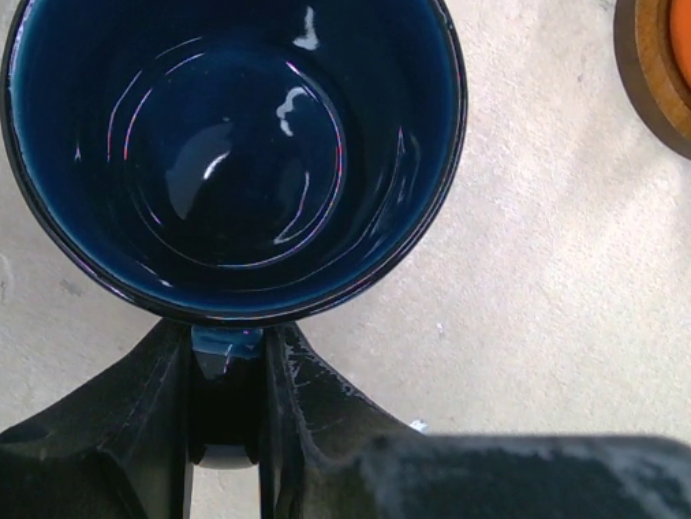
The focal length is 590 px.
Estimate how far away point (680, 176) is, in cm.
24.4
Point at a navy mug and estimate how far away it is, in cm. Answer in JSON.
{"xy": [235, 92], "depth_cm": 16.1}
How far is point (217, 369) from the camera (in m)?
0.104
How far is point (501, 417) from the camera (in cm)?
22.8
